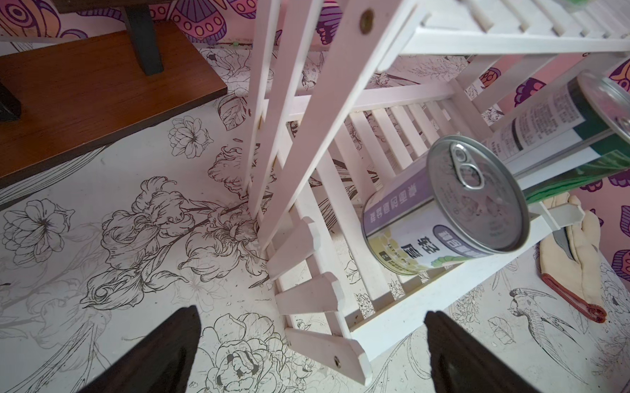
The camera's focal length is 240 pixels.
nearer the camera, the surface at 580,305 or the surface at 518,350 ... surface at 518,350
Euclidean distance the surface at 505,52 to the surface at 580,305 (cm) ... 55.6
measured distance the surface at 30,82 to the surface at 253,80 (cm) ... 30.6
the surface at 30,82 z distance from camera (cm) ... 27.3
the surface at 425,202 depth (cm) ... 14.2
depth reading for the surface at 505,52 (cm) ... 10.3
3D dist the surface at 518,350 to the surface at 525,68 (cm) ... 36.8
camera-to-surface at 253,80 distance (cm) ... 18.0
